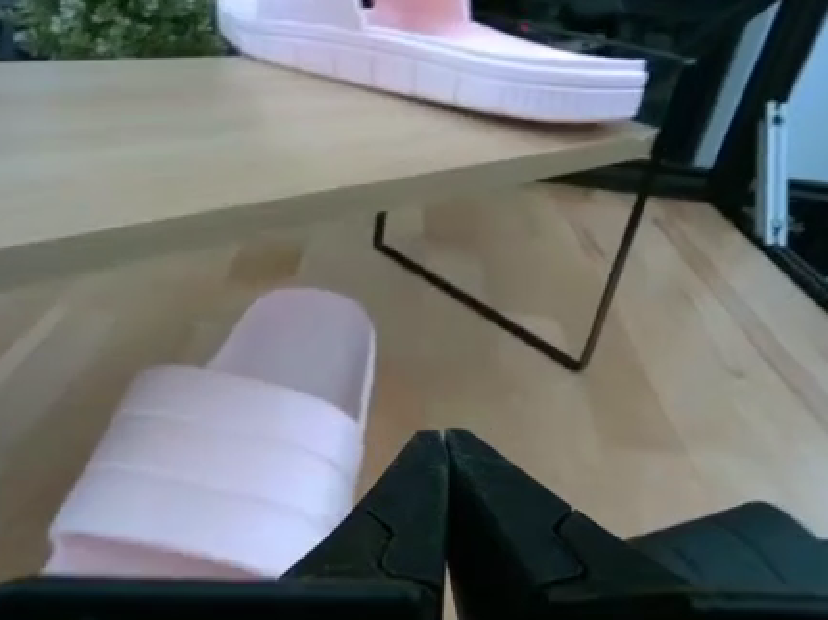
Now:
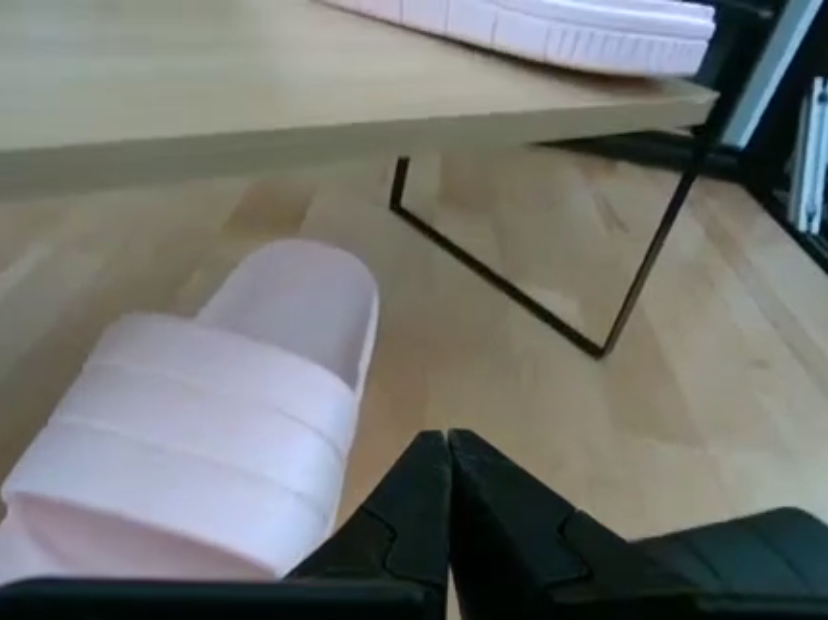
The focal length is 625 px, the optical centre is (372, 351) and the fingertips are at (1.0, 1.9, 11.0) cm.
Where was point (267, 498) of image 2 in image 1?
[287, 523]
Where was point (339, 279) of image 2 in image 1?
[335, 321]
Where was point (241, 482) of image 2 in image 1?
[263, 510]
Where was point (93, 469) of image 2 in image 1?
[133, 506]
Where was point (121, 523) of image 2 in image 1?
[163, 553]
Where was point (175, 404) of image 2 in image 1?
[200, 444]
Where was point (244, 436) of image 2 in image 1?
[264, 469]
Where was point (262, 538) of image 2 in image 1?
[280, 556]
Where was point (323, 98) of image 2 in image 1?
[310, 167]
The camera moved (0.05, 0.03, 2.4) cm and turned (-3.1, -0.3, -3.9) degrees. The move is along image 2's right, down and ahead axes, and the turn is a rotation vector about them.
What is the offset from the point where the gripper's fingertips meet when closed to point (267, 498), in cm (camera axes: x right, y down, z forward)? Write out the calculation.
Same point in image 1: (287, 523)
Lens distortion: small
Corrected for the turn = (287, 523) rotated by (3.1, 0.3, 3.9) degrees = (281, 481)
Shift in y = 481 - 498 = -17 px
Pixels from centre = 481 - 351 = 130 px
Depth = (focal length × move down - pixels from centre × move ahead) / shift = (625 × 0.03 - 130 × 2.4) / (-17) = (18.75 - 312) / (-17) = -293.25 / (-17) = 17.2 cm
Right of the camera = (x - centre x) × depth / focal length = (267 - 372) × 17.2 / 625 = -2.9 cm
Down from the camera = (y - centre y) × depth / focal length = (498 - 351) × 17.2 / 625 = 4.0 cm
From the fingertips = (right, down, depth) - fingertips = (-2.9, 4.0, 17.2) - (1.0, 1.9, 11.0) = (-3.9, 2.1, 6.2) cm
If I closed now, would that point be between the fingertips? no
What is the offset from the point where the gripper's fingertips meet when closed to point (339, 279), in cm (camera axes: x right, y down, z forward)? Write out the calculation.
Same point in image 1: (335, 321)
Lens distortion: small
Corrected for the turn = (335, 321) rotated by (3.1, 0.3, 3.9) degrees = (341, 285)
Shift in y = 285 - 279 = 6 px, too small to triangulate
Depth by eye ≈ 30.5 cm
Right of the camera = (x - centre x) × depth / focal length = (339 - 372) × 30.5 / 625 = -1.6 cm
Down from the camera = (y - centre y) × depth / focal length = (279 - 351) × 30.5 / 625 = -3.5 cm
From the fingertips = (right, down, depth) - fingertips = (-1.6, -3.5, 30.5) - (1.0, 1.9, 11.0) = (-2.6, -5.4, 19.5) cm
If I closed now, would that point be between the fingertips? no
